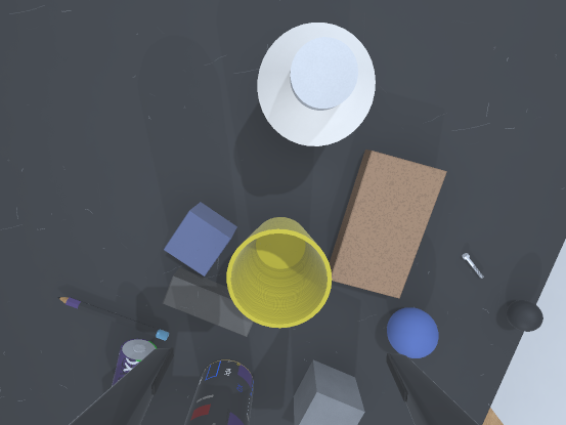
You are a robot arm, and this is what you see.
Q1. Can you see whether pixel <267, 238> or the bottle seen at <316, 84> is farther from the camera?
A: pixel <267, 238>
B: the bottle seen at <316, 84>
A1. A

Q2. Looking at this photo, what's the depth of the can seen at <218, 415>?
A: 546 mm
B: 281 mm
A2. B

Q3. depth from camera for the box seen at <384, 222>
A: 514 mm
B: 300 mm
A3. B

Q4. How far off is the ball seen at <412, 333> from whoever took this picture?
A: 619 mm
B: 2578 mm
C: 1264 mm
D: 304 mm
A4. D

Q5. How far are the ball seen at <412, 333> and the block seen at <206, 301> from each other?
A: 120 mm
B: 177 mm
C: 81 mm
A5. B

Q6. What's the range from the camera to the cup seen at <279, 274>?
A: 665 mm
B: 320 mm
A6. B

